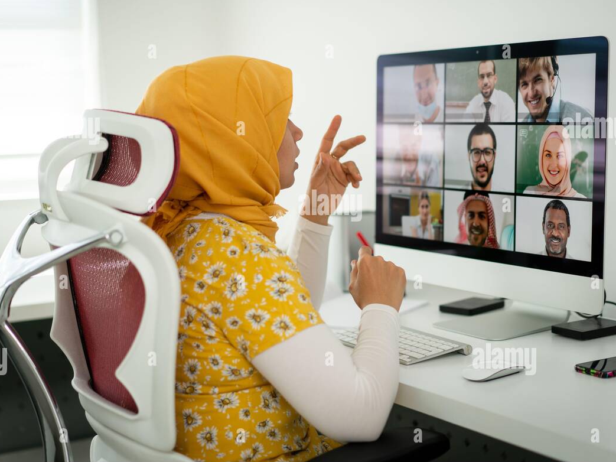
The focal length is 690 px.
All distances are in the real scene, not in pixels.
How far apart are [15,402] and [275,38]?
5.13 feet

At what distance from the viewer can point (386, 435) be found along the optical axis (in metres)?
1.02

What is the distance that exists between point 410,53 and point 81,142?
0.83 metres

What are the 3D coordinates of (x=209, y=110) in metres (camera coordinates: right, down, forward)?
(-0.15, -0.19, 1.08)

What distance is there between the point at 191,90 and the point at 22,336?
1.68 m

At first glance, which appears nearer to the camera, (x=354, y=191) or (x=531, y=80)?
(x=531, y=80)

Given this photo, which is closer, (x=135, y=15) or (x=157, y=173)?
(x=157, y=173)

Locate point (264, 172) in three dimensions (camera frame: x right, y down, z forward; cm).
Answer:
(-7, -10, 115)

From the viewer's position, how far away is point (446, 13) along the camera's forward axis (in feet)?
6.10

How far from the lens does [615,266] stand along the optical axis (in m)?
1.53

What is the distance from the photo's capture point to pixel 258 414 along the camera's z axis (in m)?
1.01

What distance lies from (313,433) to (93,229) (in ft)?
1.63

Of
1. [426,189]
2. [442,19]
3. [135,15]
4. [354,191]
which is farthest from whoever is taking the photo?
[135,15]

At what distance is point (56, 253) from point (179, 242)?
0.86 ft

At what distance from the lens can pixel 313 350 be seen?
93cm

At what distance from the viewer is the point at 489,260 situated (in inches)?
55.5

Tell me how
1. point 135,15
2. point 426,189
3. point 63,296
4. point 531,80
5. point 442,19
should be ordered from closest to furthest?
point 63,296 → point 531,80 → point 426,189 → point 442,19 → point 135,15

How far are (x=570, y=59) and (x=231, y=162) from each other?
63 centimetres

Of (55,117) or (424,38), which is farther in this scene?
(55,117)

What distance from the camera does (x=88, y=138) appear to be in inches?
37.1

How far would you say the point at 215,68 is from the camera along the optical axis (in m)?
1.10

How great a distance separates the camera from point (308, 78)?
242 centimetres

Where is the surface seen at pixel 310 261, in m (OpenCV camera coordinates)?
(0.01, 0.06, 1.45)
